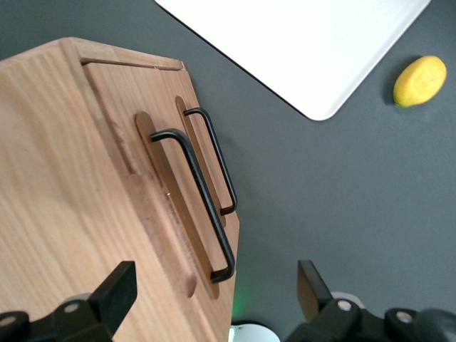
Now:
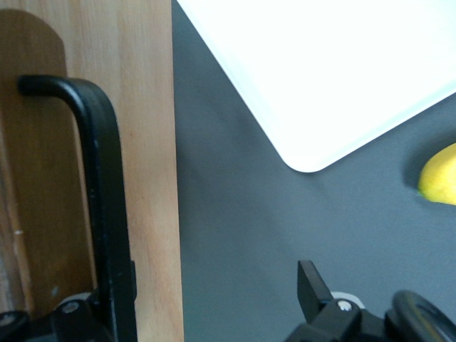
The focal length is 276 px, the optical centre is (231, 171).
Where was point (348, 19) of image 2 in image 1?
[321, 12]
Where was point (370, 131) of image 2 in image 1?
[355, 78]
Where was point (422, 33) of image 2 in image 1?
[367, 9]
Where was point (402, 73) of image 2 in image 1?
[364, 36]
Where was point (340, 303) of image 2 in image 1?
on the gripper
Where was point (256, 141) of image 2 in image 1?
[283, 111]
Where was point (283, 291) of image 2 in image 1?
[332, 206]
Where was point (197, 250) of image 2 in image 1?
[262, 206]
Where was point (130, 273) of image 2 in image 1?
on the gripper
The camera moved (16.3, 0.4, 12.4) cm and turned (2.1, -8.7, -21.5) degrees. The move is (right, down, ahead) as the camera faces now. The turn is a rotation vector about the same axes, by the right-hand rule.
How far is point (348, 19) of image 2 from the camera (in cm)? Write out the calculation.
In image 1: (321, 12)
Lens distortion: small
Without the rotation = (321, 12) rotated by (-2.1, 8.7, 21.5) degrees = (422, 67)
Parallax in x = 422 - 348 = 74 px
Pixels from centre = 422 - 231 = 191 px
Depth = (focal length × move right - pixels from centre × move ahead) / parallax = (276 × 16.3 - 191 × 12.4) / 74 = (4498.8 - 2368.4) / 74 = 2130.4 / 74 = 28.8 cm
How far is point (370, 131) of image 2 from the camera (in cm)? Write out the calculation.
In image 1: (355, 78)
Lens distortion: small
Without the rotation = (355, 78) rotated by (-2.1, 8.7, 21.5) degrees = (434, 145)
Parallax in x = 434 - 370 = 64 px
Pixels from centre = 434 - 231 = 203 px
Depth = (focal length × move right - pixels from centre × move ahead) / parallax = (276 × 16.3 - 203 × 12.4) / 64 = (4498.8 - 2517.2) / 64 = 1981.6 / 64 = 31.0 cm
